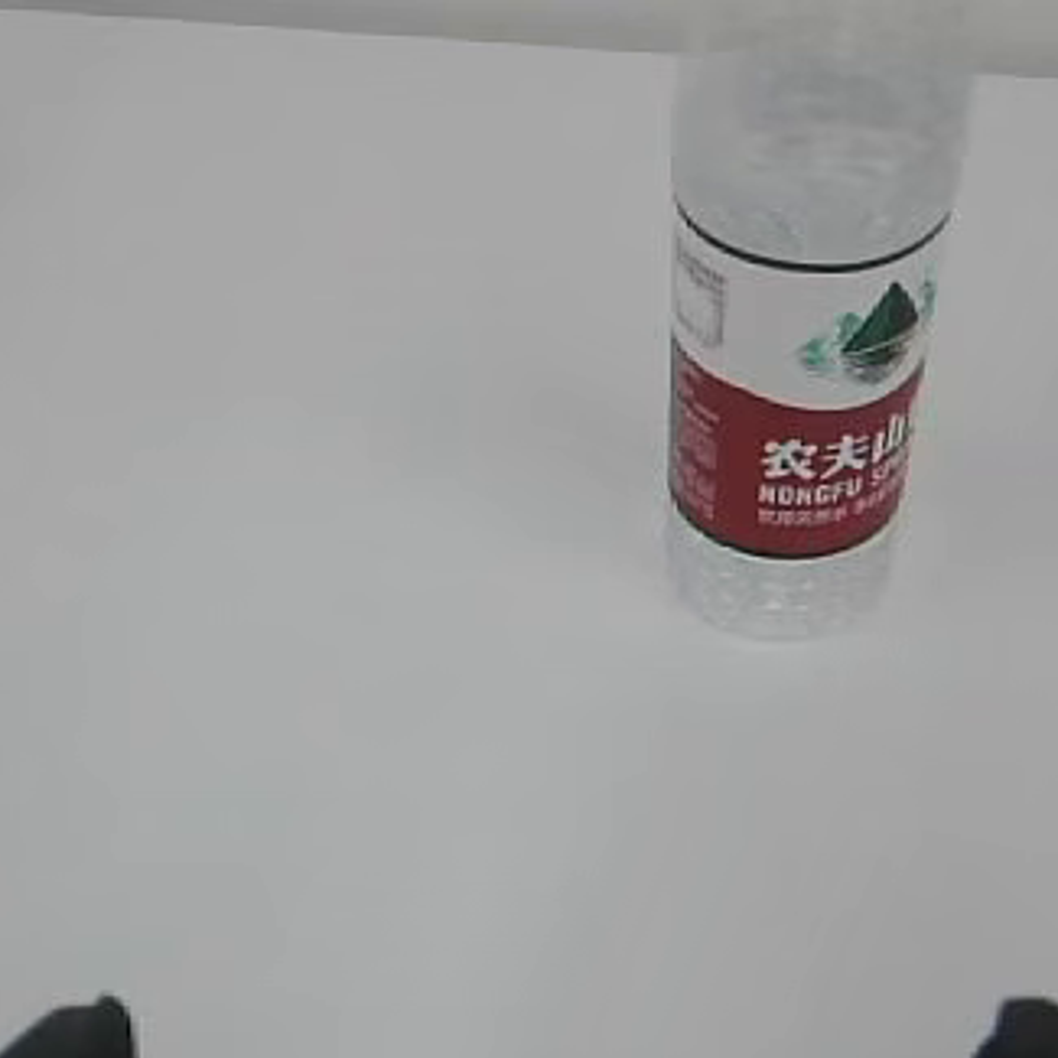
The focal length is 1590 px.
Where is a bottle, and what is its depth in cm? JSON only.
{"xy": [818, 154], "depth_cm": 33.4}
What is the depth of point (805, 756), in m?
0.42
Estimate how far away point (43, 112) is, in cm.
62.2
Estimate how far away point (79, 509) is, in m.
0.49
